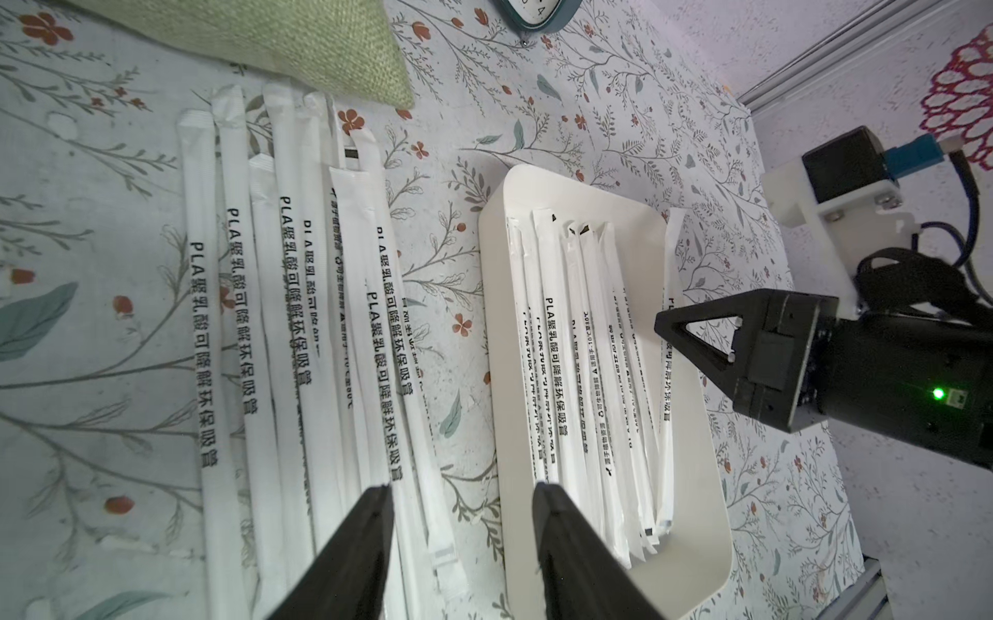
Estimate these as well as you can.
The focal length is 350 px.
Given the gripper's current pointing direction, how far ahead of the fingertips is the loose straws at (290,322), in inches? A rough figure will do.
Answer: Around 3 in to go.
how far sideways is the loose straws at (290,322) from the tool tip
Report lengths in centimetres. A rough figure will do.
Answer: Close to 9 cm to the left.
